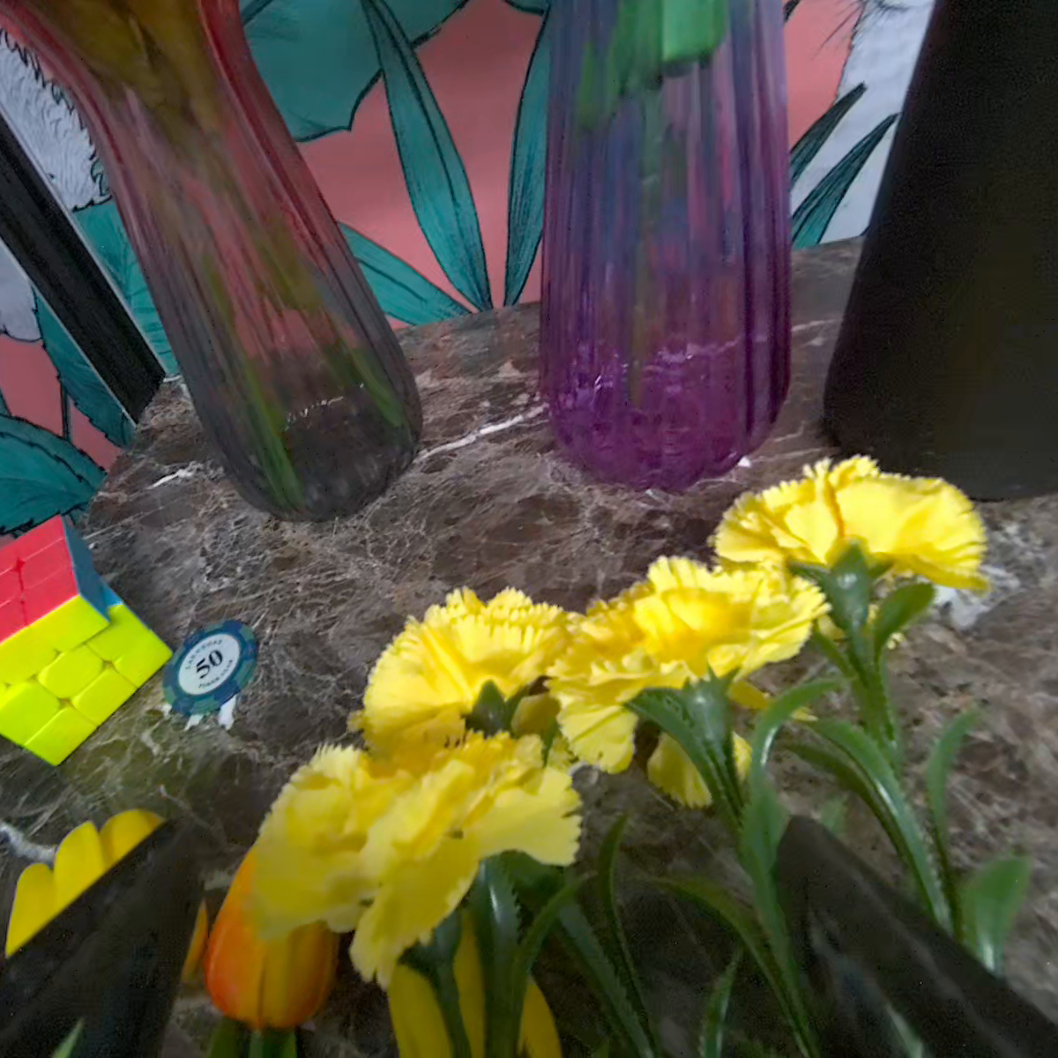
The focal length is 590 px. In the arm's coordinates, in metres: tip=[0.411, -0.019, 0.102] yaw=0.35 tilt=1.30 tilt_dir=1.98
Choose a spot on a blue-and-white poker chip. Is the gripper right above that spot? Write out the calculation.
Blue-and-white poker chip: at (210, 663)
Going straight down, the gripper lands at: (527, 940)
Error right in the picture ~ -0.130 m
Error up in the picture ~ 0.104 m
Picture right, in the arm's axes = (cos(yaw), sin(yaw)) = (cos(0.35), sin(0.35)) = (0.939, 0.343)
Picture up, in the arm's axes = (-sin(yaw), cos(yaw)) = (-0.343, 0.939)
Move = error right * picture right + error up * picture up = -0.130 * (0.939, 0.343) + 0.104 * (-0.343, 0.939) = (-0.158, 0.053) m
New position = tip + move = (0.411, -0.019) + (-0.158, 0.053) = (0.253, 0.034) m
Length of the move = sqrt((-0.158)**2 + 0.053**2) = 0.167 m
Lined up (within 0.02 m)? 0.167 >= 0.02, so no
